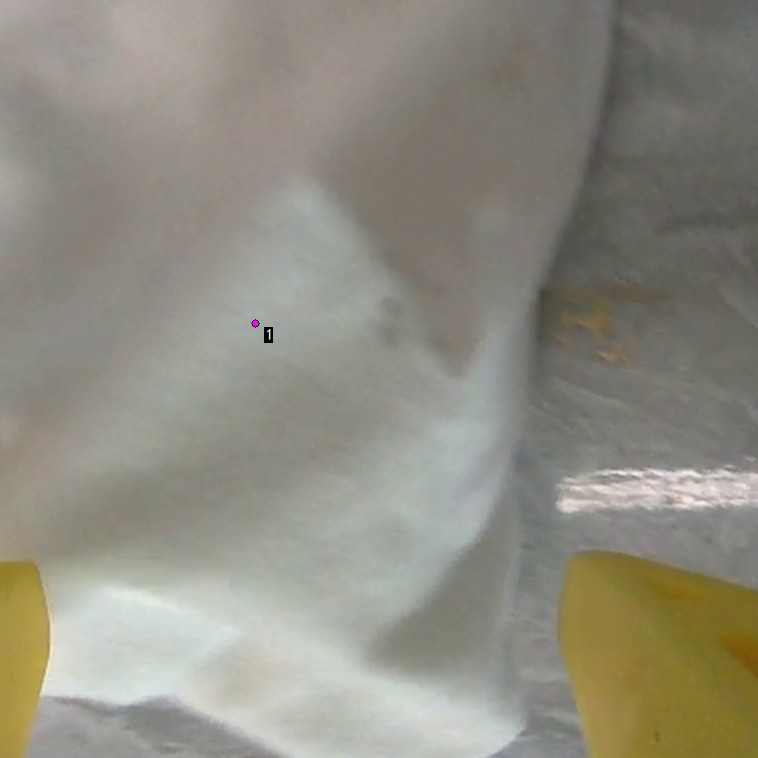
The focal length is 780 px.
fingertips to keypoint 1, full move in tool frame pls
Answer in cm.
Looks like 0.7 centimeters left, 2.1 centimeters up and 3.2 centimeters forward.
